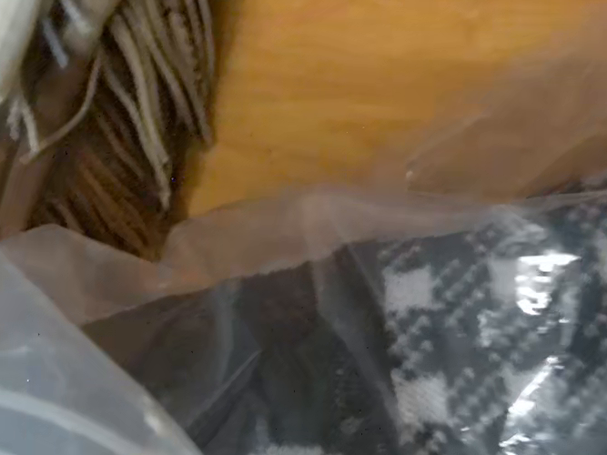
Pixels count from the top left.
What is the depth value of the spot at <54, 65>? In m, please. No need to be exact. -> 0.35
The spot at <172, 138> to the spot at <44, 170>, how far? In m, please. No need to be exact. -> 0.08
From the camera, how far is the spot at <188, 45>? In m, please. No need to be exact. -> 0.40
